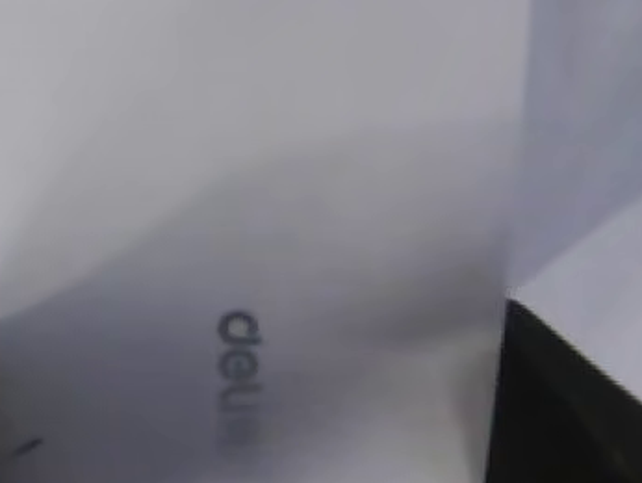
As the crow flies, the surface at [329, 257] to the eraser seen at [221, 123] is 19 millimetres.
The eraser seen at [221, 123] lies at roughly 92 millimetres from the camera.
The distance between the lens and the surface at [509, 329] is 109 millimetres.
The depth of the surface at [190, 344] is 100 millimetres.
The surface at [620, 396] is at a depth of 96 millimetres.
